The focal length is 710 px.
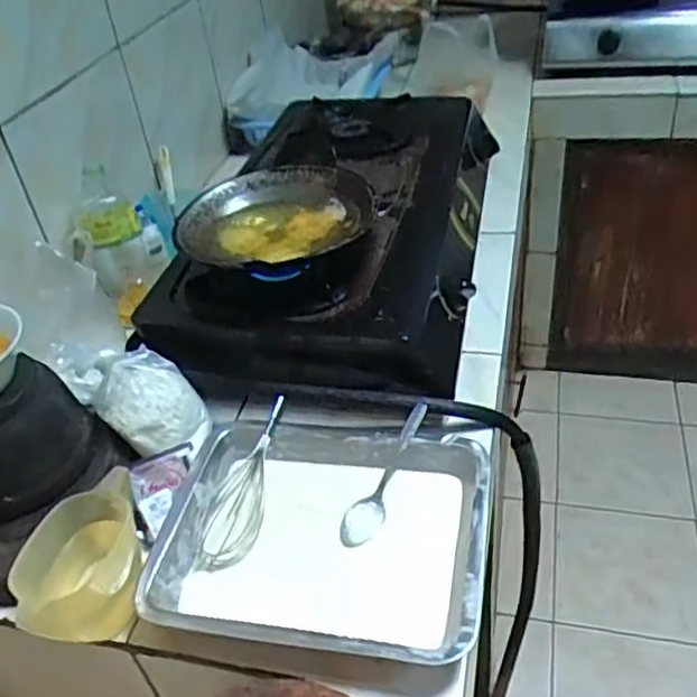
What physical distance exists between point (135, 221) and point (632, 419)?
1337mm

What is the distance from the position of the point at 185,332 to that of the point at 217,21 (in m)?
0.72

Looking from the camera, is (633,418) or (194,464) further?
(633,418)

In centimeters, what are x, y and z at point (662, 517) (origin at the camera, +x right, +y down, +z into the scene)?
(68.3, 36.6, 154.0)

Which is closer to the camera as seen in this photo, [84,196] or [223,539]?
[223,539]

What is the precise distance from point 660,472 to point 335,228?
116.6 cm

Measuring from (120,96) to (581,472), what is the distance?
123.6 centimetres

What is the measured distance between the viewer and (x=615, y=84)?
149.3cm

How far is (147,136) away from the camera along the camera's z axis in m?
1.10

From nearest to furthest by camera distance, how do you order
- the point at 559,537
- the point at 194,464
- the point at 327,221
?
1. the point at 194,464
2. the point at 327,221
3. the point at 559,537

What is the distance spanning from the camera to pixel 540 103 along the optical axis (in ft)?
5.10

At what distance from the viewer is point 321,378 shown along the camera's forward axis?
84.1 centimetres

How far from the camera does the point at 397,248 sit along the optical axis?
84.5 centimetres

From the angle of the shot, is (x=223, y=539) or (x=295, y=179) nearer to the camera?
(x=223, y=539)

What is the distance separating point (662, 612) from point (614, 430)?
474 mm

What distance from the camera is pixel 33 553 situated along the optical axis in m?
0.61

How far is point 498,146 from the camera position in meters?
1.15

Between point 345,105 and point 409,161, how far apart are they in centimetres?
23.7

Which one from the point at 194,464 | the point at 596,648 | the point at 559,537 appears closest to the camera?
the point at 194,464

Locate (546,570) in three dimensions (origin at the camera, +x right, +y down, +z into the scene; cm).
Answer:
(39.7, 44.6, 142.2)

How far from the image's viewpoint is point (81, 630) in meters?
0.59

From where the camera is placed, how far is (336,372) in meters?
0.82

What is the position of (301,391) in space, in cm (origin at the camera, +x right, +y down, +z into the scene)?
(-5.1, 4.7, 77.1)
